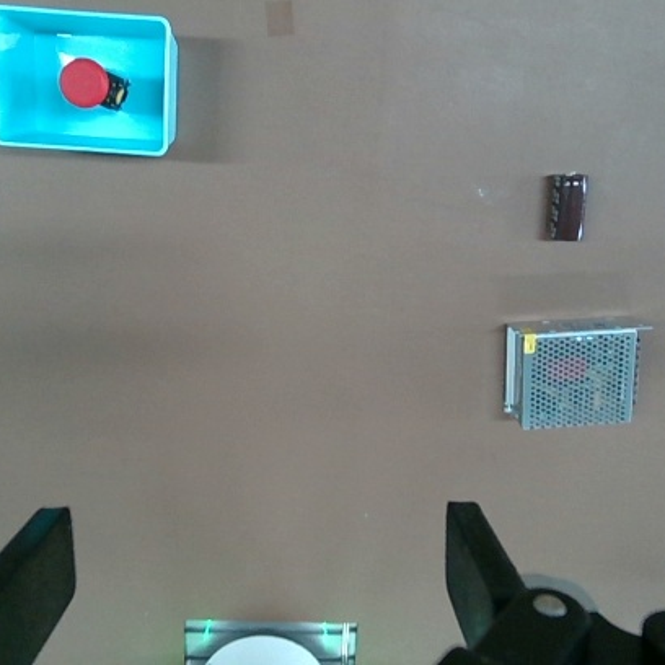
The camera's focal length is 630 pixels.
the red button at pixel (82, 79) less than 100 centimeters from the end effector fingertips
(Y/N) Y
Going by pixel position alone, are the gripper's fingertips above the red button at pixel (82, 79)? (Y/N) N
